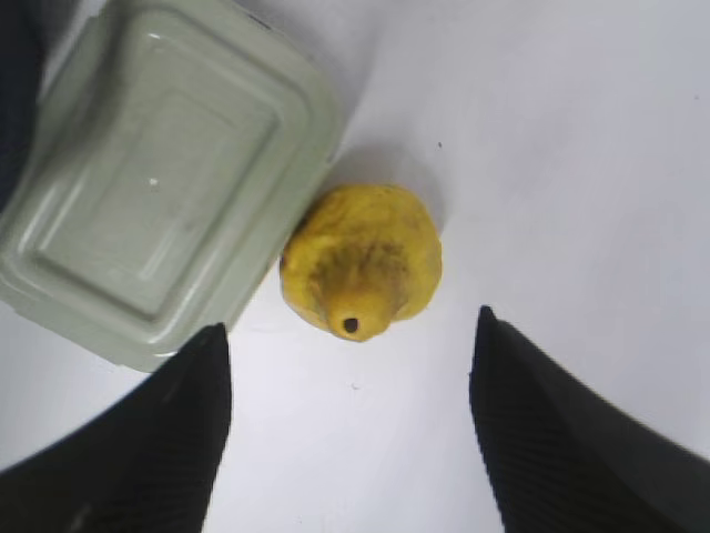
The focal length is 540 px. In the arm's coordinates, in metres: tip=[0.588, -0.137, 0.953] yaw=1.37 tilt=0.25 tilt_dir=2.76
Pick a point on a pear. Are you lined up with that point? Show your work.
Pear: pixel (361, 260)
Going straight down, the gripper lands at: (338, 275)
Offset right in the picture: about 0.009 m
Offset up in the picture: about 0.004 m
Picture right, in the arm's axes = (cos(yaw), sin(yaw)) = (cos(1.37), sin(1.37)) = (0.199, 0.980)
Picture up, in the arm's axes = (-sin(yaw), cos(yaw)) = (-0.980, 0.199)
Move = offset right * picture right + offset up * picture up = 0.009 * (0.199, 0.980) + 0.004 * (-0.980, 0.199) = (-0.002, 0.010) m
Target = tip + move = (0.588, -0.137) + (-0.002, 0.010) = (0.586, -0.127) m
Distance to move = sqrt((-0.002)^2 + 0.010^2) = 0.010 m
Lined up (within 0.02 m)? 0.010 < 0.02, so yes
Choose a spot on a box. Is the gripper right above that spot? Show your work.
Box: pixel (155, 188)
Going straight down, the gripper lands at: (338, 275)
Offset right in the picture: about -0.070 m
Offset up in the picture: about 0.031 m
Picture right, in the arm's axes = (cos(yaw), sin(yaw)) = (cos(1.37), sin(1.37)) = (0.199, 0.980)
Picture up, in the arm's axes = (-sin(yaw), cos(yaw)) = (-0.980, 0.199)
Move = offset right * picture right + offset up * picture up = -0.070 * (0.199, 0.980) + 0.031 * (-0.980, 0.199) = (-0.044, -0.062) m
Target = tip + move = (0.588, -0.137) + (-0.044, -0.062) = (0.544, -0.199) m
Distance to move = sqrt((-0.044)^2 + (-0.062)^2) = 0.076 m
Lined up (within 0.02 m)? 0.076 >= 0.02, so no
